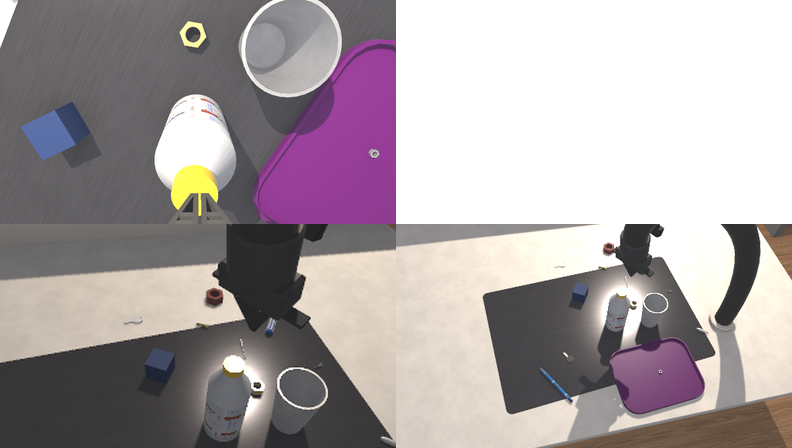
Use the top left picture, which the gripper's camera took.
- Can you tell me which is farther away, the nut located at (184, 31) or the bottle located at (195, 150)?
- the nut
- Can you tell me which is farther away, the cube located at (56, 131) or the tray located at (338, 148)?
- the tray
- Can you tell me which is farther away, the cup located at (290, 46) or the point at (194, 176)?
- the cup located at (290, 46)
- Can you tell me which is farther away, the point at (225, 156) or the point at (160, 49)?
- the point at (160, 49)
- Can you tell me which is farther away, the point at (211, 183) or the point at (96, 157)?
- the point at (96, 157)
